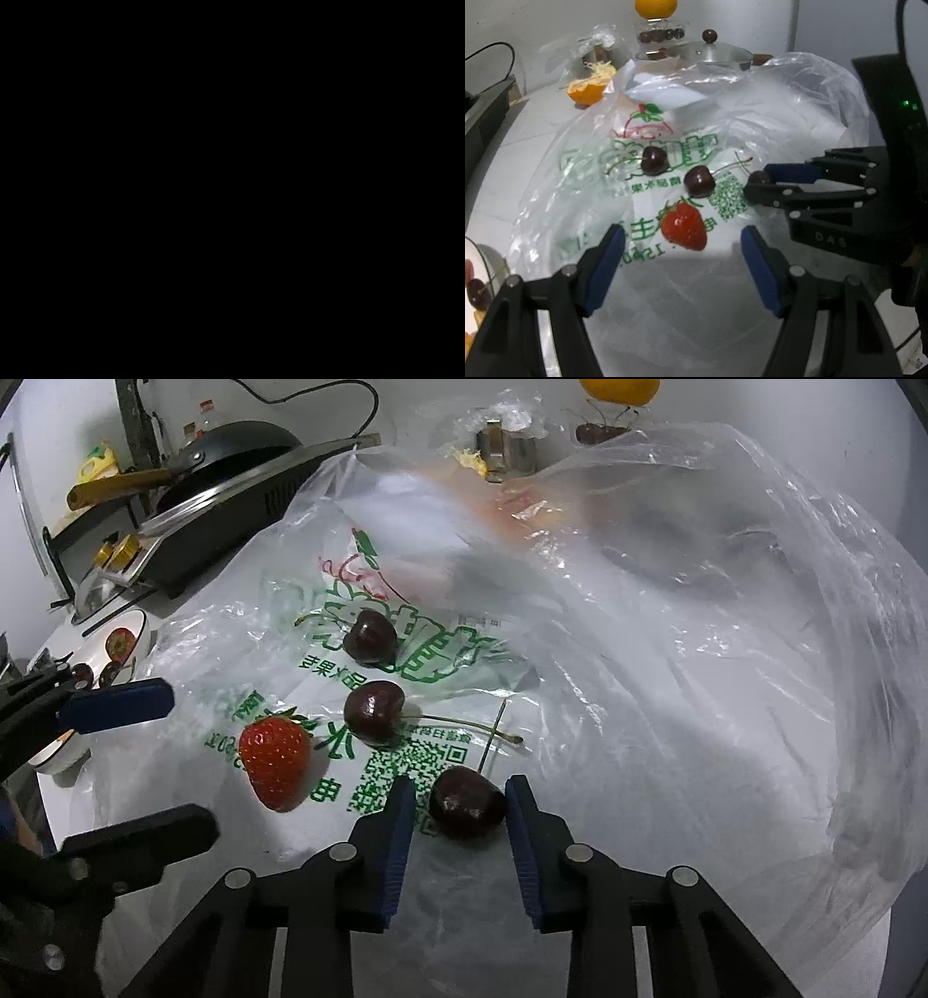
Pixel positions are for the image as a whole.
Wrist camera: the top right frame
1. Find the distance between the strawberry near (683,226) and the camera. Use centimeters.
15.0 centimeters
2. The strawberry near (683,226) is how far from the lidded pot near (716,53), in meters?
0.345 meters
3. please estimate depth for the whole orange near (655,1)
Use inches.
11.9 inches
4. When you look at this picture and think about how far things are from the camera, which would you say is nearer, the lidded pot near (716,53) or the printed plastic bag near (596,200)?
the printed plastic bag
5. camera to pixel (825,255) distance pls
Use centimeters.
15.9 centimeters
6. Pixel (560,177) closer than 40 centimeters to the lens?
yes
